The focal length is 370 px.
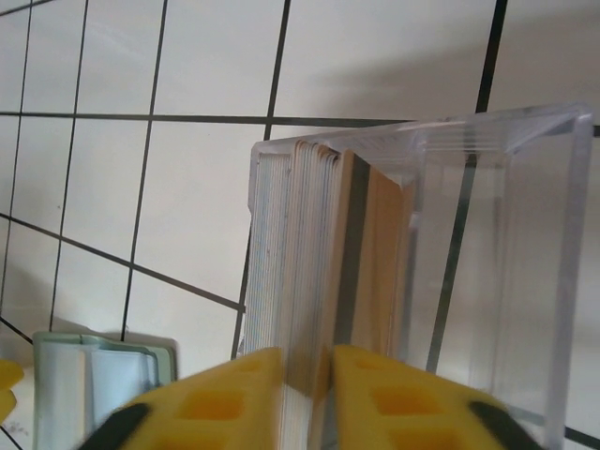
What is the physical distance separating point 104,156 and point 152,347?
143mm

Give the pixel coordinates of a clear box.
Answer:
(511, 235)

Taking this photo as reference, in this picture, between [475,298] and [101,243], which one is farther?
[101,243]

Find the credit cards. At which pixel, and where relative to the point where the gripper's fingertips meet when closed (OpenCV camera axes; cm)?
[298,254], offset (-0.2, -2.8, 0.7)

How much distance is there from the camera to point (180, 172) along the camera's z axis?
0.741 feet

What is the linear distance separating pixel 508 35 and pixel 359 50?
0.059 meters

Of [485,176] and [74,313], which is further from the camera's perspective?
[74,313]

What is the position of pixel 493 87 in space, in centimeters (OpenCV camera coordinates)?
(7.2, -5.2, 13.6)

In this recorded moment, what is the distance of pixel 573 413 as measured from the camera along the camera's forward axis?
0.398 ft

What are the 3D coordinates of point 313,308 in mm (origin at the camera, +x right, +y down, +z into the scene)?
(4, 20, 95)

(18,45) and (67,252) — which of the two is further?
(18,45)

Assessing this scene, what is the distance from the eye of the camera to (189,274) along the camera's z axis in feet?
0.722

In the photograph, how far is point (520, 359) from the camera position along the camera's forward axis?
130mm

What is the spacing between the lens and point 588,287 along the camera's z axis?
120 millimetres

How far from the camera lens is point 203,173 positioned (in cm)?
21.5

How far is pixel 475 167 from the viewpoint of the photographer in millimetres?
138

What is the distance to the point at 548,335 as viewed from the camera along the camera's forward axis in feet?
0.411

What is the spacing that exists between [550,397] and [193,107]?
0.220 m

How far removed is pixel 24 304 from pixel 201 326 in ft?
0.753
